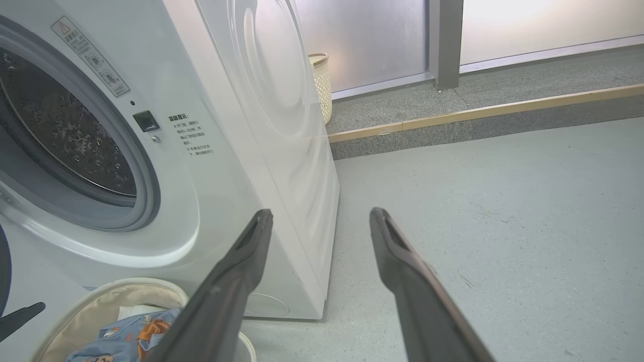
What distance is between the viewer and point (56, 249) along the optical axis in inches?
17.46

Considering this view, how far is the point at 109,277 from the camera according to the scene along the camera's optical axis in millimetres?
483

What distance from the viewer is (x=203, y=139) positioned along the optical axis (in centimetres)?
24.4

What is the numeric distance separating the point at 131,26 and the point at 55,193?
15.73 inches

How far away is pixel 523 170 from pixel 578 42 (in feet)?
2.209

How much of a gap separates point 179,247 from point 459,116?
0.840 metres

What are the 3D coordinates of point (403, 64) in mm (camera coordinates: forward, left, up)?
(1032, -351, 479)

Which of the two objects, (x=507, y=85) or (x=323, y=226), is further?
(x=507, y=85)

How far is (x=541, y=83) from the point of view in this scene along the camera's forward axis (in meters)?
0.787

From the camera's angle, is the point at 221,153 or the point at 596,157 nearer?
the point at 221,153

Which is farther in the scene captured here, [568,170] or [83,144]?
[568,170]

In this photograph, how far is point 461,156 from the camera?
77.9 cm

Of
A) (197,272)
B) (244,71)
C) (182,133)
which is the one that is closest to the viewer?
(182,133)

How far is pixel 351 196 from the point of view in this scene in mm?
763

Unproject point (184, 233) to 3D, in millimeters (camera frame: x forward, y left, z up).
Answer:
(370, 203, -82)

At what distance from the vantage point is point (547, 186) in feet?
1.986

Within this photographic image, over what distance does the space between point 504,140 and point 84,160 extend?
1104mm

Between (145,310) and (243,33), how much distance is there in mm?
525

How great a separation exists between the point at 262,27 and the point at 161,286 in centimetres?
45.7

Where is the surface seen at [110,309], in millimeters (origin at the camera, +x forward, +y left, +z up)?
(466, 409, -257)

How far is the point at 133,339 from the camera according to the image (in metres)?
0.344

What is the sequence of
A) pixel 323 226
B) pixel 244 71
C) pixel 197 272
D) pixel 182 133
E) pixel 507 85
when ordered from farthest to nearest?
pixel 507 85, pixel 323 226, pixel 197 272, pixel 244 71, pixel 182 133

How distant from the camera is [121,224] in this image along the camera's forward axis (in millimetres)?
384
